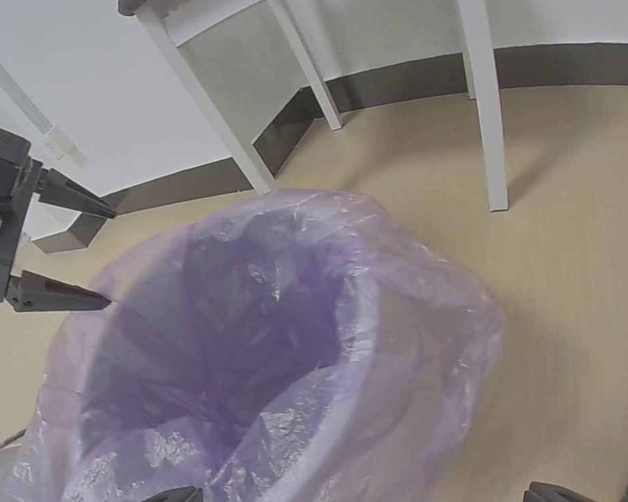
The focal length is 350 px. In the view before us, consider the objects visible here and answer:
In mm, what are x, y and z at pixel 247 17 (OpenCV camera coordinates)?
(-159, -529, 742)

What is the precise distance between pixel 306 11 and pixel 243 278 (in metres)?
0.73

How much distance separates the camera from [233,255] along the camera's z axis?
0.26 meters

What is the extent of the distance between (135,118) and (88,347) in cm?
71.8

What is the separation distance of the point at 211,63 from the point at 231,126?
28.7 centimetres

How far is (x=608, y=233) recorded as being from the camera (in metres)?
0.36

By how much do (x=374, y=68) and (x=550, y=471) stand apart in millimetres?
834

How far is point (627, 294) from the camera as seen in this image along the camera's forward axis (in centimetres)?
30.2

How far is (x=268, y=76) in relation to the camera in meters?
0.80

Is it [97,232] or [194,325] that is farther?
[97,232]

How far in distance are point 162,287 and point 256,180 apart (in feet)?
1.04

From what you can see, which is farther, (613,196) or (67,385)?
(613,196)

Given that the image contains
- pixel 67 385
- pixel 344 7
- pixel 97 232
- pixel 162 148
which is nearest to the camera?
pixel 67 385

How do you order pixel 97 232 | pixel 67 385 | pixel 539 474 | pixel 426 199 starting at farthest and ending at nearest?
pixel 97 232
pixel 426 199
pixel 539 474
pixel 67 385

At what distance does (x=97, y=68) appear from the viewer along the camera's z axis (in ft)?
2.26

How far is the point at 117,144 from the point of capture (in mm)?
874

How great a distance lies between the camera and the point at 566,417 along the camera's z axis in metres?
0.26

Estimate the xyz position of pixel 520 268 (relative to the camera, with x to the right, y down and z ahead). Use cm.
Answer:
(25.4, 1.4, 39.1)

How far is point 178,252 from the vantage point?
0.26 m

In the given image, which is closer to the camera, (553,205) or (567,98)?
(553,205)

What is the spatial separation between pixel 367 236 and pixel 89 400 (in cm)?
19.7

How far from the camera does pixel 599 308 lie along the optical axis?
0.31 m

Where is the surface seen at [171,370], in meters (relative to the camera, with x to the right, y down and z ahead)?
(-0.110, 0.086, 0.248)
